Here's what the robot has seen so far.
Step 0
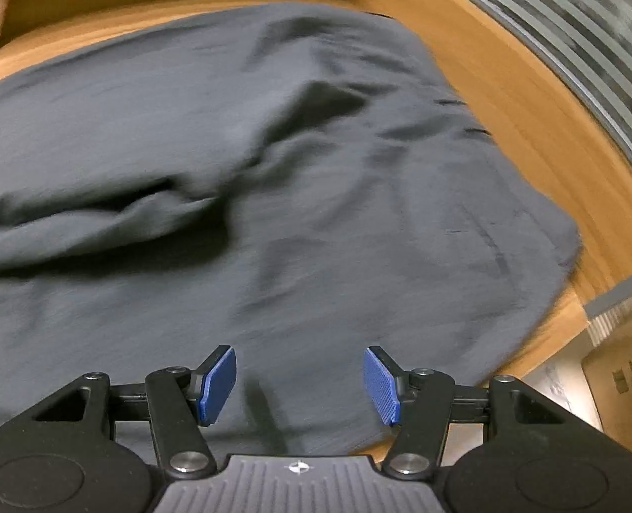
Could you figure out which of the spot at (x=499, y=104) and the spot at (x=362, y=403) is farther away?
spot at (x=499, y=104)
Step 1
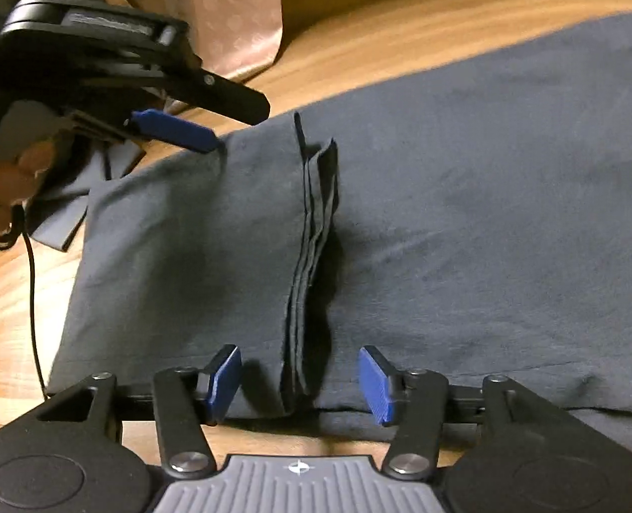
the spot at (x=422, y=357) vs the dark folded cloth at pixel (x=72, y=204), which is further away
dark folded cloth at pixel (x=72, y=204)
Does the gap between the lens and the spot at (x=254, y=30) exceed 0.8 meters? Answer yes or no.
No.
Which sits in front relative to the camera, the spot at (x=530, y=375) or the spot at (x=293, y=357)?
spot at (x=530, y=375)
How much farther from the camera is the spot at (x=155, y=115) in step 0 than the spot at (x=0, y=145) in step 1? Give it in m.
0.151
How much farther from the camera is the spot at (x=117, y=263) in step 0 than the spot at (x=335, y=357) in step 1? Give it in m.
0.049
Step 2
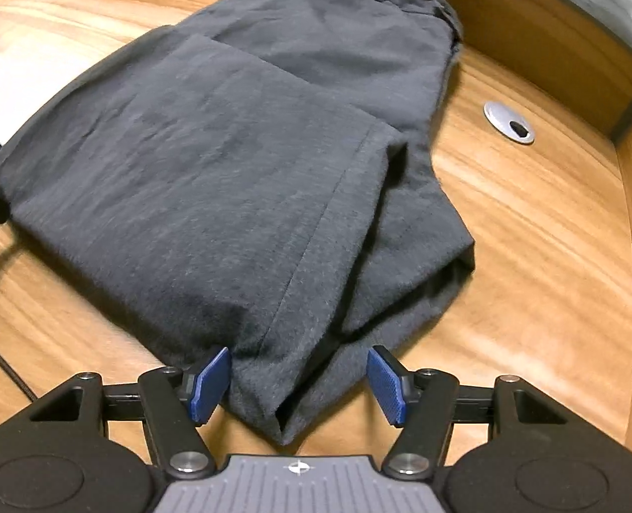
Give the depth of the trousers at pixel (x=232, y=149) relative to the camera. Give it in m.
0.181
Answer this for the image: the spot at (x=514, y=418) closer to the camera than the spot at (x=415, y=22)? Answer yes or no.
Yes.
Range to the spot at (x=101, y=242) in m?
0.159
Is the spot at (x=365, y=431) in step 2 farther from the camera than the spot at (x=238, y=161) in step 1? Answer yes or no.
No.
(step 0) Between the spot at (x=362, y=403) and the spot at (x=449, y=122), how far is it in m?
0.287
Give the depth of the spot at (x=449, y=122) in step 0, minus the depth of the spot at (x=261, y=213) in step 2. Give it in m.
0.183
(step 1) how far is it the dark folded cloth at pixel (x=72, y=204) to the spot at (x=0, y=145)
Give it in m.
0.245
